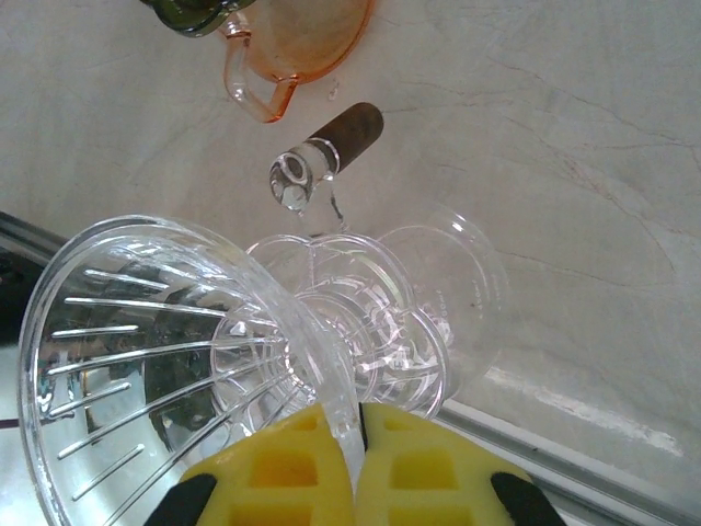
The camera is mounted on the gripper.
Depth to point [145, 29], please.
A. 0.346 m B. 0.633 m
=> A
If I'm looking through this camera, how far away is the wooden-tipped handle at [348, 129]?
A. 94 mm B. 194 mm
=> B
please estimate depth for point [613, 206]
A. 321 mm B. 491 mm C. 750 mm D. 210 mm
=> D
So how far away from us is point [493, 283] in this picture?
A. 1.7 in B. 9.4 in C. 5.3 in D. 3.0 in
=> B
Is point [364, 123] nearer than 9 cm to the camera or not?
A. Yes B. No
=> B
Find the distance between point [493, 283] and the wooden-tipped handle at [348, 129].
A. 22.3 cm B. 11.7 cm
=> B
